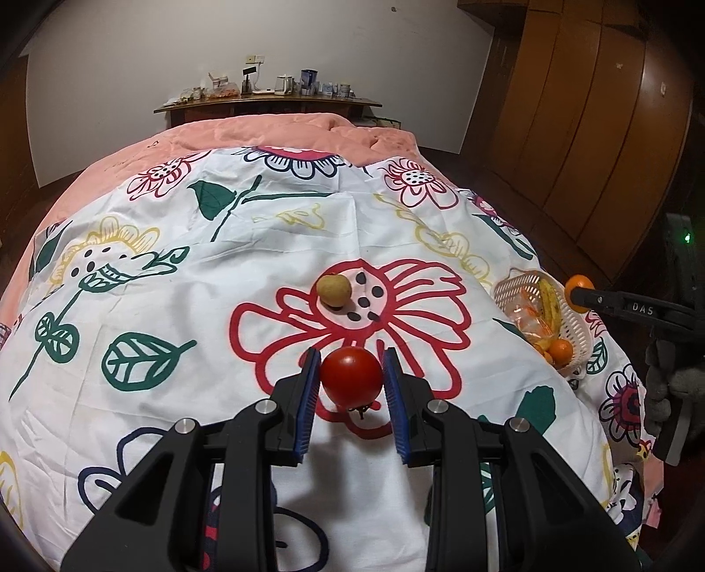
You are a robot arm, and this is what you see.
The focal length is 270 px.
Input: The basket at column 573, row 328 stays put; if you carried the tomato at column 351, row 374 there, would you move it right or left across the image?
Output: Right
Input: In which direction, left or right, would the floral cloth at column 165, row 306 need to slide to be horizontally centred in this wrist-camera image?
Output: Right
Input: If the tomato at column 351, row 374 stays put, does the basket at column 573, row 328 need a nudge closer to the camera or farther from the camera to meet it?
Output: Closer
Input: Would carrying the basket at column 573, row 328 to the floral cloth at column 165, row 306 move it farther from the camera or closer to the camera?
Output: Closer
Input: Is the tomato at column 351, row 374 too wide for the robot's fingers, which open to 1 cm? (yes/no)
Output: Yes
